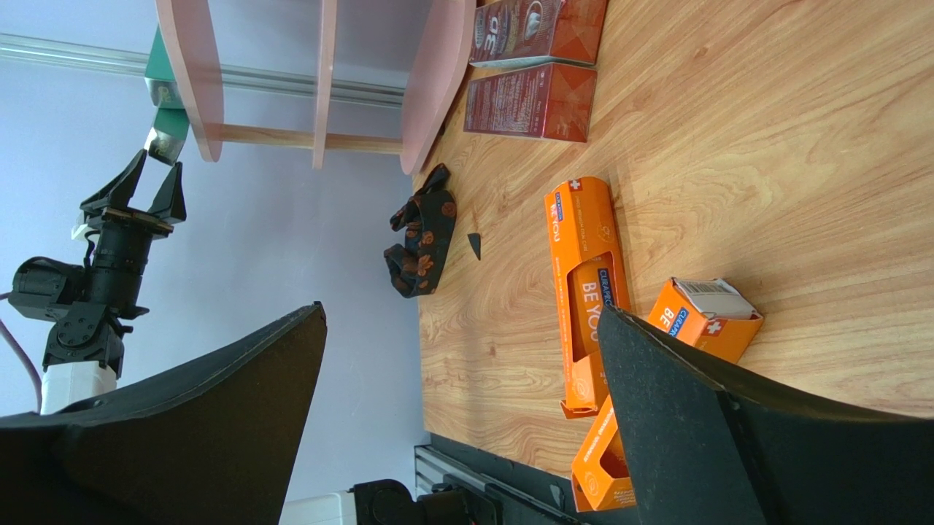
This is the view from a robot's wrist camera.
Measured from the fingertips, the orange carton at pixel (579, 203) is 8 in away.
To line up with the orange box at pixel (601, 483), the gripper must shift right.
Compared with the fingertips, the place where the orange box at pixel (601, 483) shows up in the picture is lower.
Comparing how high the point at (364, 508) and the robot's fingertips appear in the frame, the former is lower.
